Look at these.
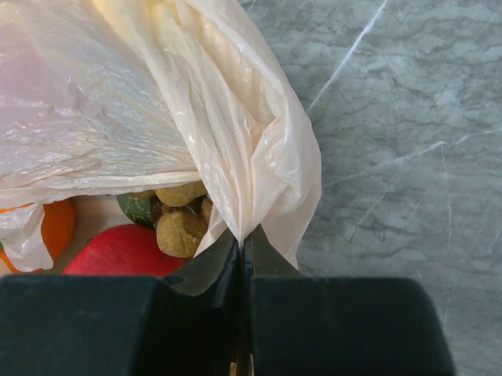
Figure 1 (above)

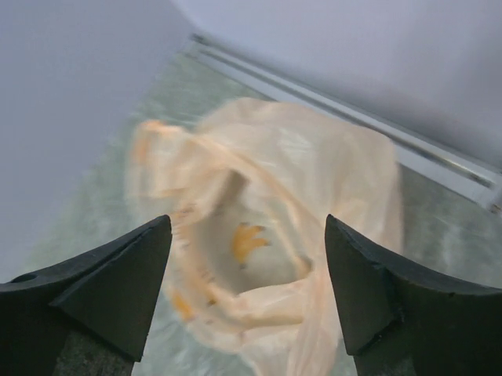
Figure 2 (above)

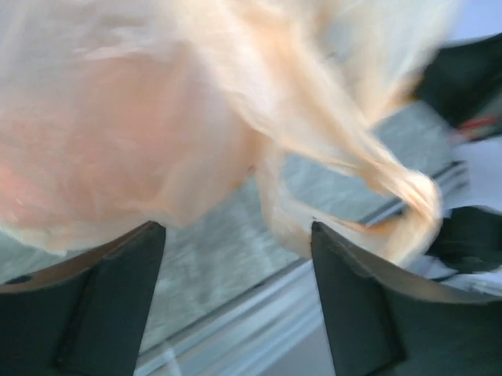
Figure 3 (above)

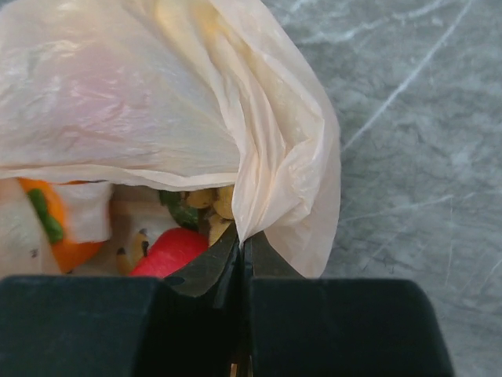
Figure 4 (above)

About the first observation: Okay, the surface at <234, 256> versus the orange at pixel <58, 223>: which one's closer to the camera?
surface at <234, 256>
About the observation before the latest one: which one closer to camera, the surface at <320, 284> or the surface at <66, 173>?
surface at <320, 284>
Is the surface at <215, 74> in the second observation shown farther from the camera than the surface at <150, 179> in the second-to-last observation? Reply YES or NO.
YES.
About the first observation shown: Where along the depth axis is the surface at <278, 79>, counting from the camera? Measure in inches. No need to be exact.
6
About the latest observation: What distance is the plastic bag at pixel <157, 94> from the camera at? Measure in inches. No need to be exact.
7
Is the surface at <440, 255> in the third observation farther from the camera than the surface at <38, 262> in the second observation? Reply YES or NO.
NO.
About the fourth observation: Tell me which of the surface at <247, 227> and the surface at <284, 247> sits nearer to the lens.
surface at <247, 227>
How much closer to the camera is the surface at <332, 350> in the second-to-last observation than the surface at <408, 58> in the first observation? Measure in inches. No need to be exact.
4
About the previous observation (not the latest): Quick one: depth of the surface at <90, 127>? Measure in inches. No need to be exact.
8
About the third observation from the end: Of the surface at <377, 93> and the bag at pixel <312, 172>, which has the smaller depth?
bag at pixel <312, 172>
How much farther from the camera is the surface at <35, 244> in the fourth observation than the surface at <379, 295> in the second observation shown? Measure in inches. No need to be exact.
5
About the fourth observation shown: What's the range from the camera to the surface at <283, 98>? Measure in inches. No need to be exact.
6
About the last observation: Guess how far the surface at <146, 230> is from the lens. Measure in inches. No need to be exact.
10
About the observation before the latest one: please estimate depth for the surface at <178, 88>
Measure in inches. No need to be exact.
9
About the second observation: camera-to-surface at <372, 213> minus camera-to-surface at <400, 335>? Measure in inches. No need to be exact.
8
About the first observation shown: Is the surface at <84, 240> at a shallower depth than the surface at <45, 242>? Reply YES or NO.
NO.
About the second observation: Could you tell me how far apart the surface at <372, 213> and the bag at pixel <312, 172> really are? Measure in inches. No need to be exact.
3
